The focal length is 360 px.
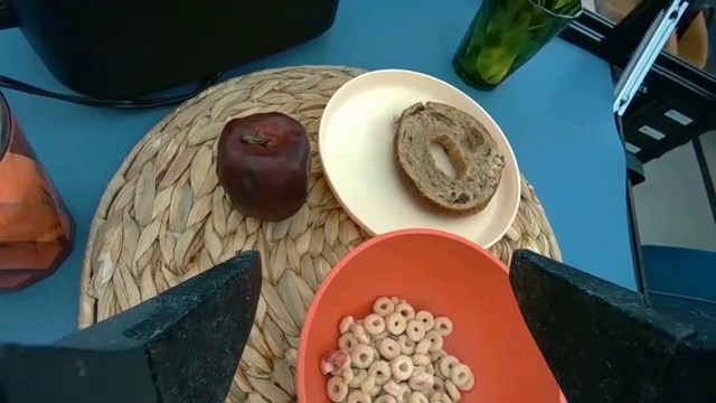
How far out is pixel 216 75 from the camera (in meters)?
0.307

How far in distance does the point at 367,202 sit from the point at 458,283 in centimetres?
9.2

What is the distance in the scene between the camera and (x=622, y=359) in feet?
0.229

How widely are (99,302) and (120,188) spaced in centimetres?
7.7

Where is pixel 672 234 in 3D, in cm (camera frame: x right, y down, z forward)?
(138.6, 13.2, 159.2)

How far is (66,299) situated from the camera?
8.41 inches

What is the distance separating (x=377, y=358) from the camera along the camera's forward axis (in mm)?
222

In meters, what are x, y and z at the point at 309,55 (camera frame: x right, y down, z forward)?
(-0.051, -0.147, 0.355)

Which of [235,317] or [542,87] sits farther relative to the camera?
[542,87]

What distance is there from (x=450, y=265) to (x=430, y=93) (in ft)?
0.615

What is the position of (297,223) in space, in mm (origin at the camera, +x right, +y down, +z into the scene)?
(-48, 14, 269)

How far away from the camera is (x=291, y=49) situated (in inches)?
13.83

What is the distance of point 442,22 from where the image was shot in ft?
1.470

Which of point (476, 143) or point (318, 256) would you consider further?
point (476, 143)

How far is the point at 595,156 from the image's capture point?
427 mm

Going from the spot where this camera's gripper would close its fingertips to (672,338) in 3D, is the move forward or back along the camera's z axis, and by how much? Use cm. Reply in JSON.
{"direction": "back", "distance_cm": 5.0}

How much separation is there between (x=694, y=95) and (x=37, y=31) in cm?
77.9

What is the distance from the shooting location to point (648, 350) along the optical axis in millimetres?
64

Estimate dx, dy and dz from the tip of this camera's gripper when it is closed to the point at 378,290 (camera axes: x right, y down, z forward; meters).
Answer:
(0.002, 0.038, 0.131)

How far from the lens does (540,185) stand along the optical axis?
1.237ft

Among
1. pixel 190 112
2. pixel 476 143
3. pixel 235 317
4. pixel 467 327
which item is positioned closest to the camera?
pixel 235 317

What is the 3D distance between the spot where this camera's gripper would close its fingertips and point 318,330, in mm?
109

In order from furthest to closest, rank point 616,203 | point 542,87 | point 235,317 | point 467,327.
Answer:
point 542,87 → point 616,203 → point 467,327 → point 235,317

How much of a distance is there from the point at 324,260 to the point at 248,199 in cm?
7.8

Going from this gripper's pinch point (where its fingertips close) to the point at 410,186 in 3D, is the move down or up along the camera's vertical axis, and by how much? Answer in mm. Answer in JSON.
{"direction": "up", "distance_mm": 34}

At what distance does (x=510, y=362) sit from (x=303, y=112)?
245 millimetres

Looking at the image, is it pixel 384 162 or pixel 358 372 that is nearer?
pixel 358 372
